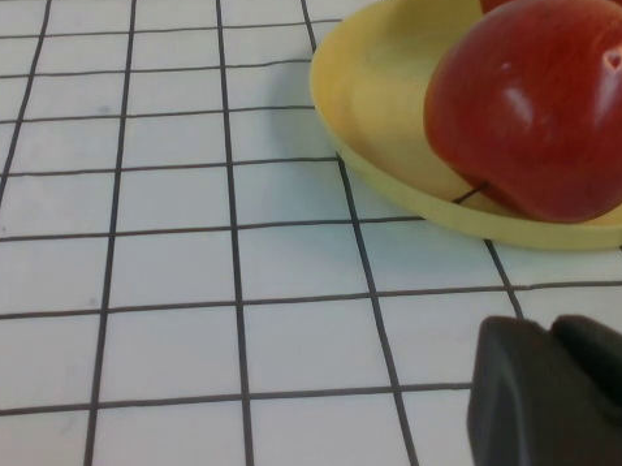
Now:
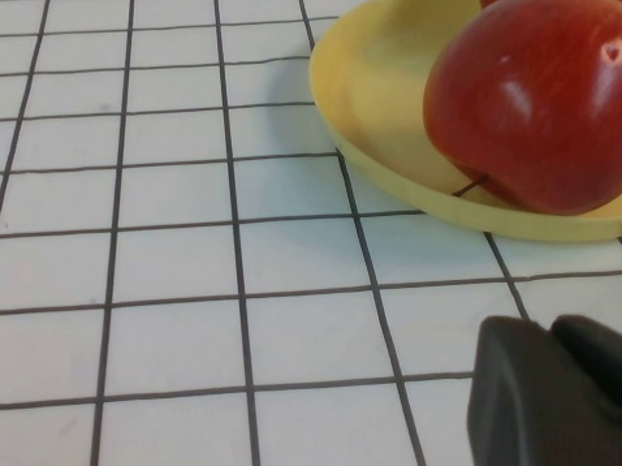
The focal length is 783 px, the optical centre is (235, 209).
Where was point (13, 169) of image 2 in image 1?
[11, 172]
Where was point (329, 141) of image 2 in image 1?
[330, 145]
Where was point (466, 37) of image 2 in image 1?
[467, 42]
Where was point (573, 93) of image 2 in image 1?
[574, 100]
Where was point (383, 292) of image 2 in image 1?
[381, 299]
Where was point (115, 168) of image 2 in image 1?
[113, 172]
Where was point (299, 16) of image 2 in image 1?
[302, 19]
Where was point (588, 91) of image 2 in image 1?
[590, 99]
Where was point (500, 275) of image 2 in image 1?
[500, 283]
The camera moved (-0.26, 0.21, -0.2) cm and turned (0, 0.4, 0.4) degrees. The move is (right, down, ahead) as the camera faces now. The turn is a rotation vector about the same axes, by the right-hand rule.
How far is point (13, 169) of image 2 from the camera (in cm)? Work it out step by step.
In image 1: (11, 172)
Lens distortion: small
Corrected for the turn = (11, 172) rotated by (0, -0.4, -0.4) degrees = (5, 174)
Disparity in x = 5 - 13 = -8 px, too small to triangulate
Depth ~ 33.1 cm
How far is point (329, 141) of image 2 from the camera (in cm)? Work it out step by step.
In image 1: (330, 145)
Lens distortion: small
Corrected for the turn = (330, 145) rotated by (0, -0.4, -0.4) degrees = (324, 144)
Disparity in x = 324 - 329 = -5 px, too small to triangulate
Depth ~ 33.6 cm
